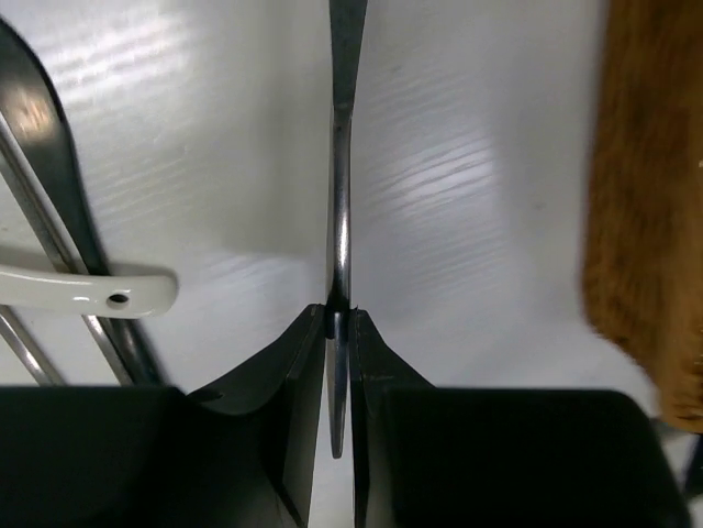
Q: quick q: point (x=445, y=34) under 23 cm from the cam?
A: yes
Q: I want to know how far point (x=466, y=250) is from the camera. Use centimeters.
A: roughly 18.4 cm
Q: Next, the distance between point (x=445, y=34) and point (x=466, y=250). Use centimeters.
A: roughly 8.4 cm
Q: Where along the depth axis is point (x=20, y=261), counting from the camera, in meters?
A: roughly 0.142 m
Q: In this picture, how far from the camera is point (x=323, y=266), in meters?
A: roughly 0.171 m
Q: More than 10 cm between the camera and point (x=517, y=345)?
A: yes
